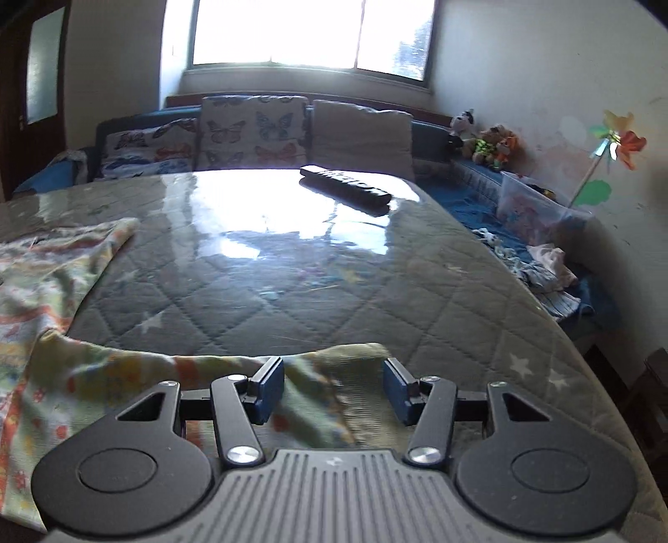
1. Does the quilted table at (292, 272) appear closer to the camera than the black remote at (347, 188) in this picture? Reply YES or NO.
YES
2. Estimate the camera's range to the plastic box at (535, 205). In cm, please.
The camera is 109.0 centimetres from the plastic box at (535, 205).
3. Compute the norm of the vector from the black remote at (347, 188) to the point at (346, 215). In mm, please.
About 80 millimetres apart.
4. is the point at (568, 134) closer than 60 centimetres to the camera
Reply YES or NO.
NO
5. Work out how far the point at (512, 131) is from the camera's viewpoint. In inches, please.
57.5 inches, roughly.
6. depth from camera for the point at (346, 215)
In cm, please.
About 38.0 centimetres.
